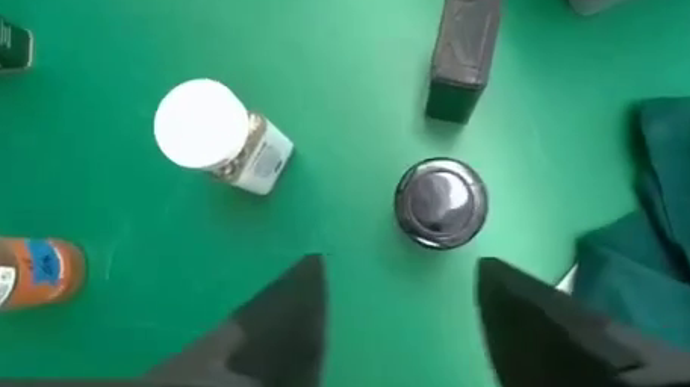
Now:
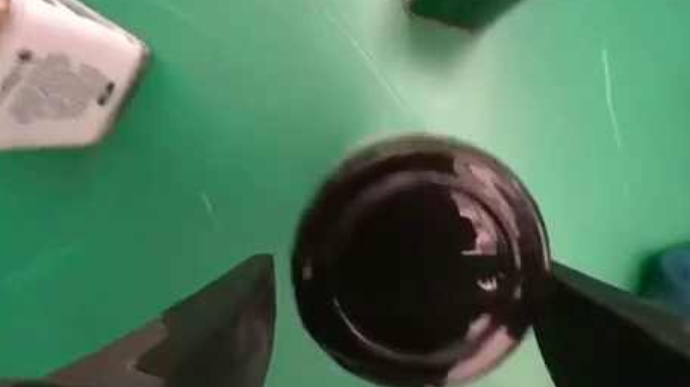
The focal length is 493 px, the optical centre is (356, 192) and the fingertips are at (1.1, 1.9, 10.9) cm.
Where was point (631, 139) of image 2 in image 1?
[557, 169]
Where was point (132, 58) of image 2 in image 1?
[289, 150]
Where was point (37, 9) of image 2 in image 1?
[270, 127]
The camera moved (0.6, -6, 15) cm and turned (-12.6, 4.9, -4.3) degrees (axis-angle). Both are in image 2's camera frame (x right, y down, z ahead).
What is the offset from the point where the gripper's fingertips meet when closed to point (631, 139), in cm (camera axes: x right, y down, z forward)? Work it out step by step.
Match in image 1: (557, 169)
Lens distortion: small
Without the rotation = (557, 169) rotated by (12.6, -4.9, 4.3) degrees = (520, 74)
Disparity in x = 520 - 631 = -111 px
Pixels from centre = 520 - 356 = 164 px
Depth = (focal length · move right - pixels from centre · move ahead) / disparity = (493 · 0.6 - 164 · 15) / (-111) = (295.8 - 2460) / (-111) = -2164.2 / (-111) = 19.5 cm
Right of the camera = (x - centre x) · depth / focal length = (631 - 356) · 19.5 / 493 = 10.9 cm
Down from the camera = (y - centre y) · depth / focal length = (139 - 192) · 19.5 / 493 = -2.1 cm
Offset = (right, down, depth) - fingertips = (10.9, -2.1, 19.5) - (1.1, 1.9, 10.9) = (9.8, -4.0, 8.6) cm
If I closed now, would that point be between the fingertips? no
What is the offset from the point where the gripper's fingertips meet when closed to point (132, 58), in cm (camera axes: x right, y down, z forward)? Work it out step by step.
Match in image 1: (289, 150)
Lens distortion: small
Without the rotation = (289, 150) rotated by (12.6, -4.9, 4.3) degrees = (249, 28)
Disparity in x = 249 - 132 = 117 px
Pixels from centre = 249 - 356 = -107 px
Depth = (focal length · move right - pixels from centre · move ahead) / disparity = (493 · 0.6 - (-107) · 15) / 117 = (295.8 - (-1605)) / 117 = 1900.8 / 117 = 16.2 cm
Right of the camera = (x - centre x) · depth / focal length = (132 - 356) · 16.2 / 493 = -7.4 cm
Down from the camera = (y - centre y) · depth / focal length = (58 - 192) · 16.2 / 493 = -4.4 cm
Offset = (right, down, depth) - fingertips = (-7.4, -4.4, 16.2) - (1.1, 1.9, 10.9) = (-8.5, -6.3, 5.3) cm
If I closed now, would that point be between the fingertips? no
